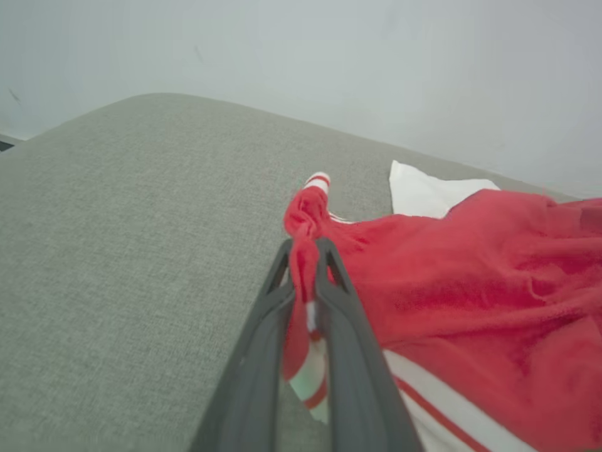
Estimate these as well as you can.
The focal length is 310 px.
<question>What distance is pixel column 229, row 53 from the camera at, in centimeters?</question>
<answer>55.8</answer>
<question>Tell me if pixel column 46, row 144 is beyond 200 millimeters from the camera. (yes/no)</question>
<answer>Yes.</answer>
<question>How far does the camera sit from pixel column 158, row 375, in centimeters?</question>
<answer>14.1</answer>
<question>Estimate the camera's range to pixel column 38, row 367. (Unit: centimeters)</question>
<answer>13.5</answer>
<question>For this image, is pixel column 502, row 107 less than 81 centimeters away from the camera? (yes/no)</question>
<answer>Yes.</answer>
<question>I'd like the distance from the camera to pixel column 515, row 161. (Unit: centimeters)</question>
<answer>56.9</answer>
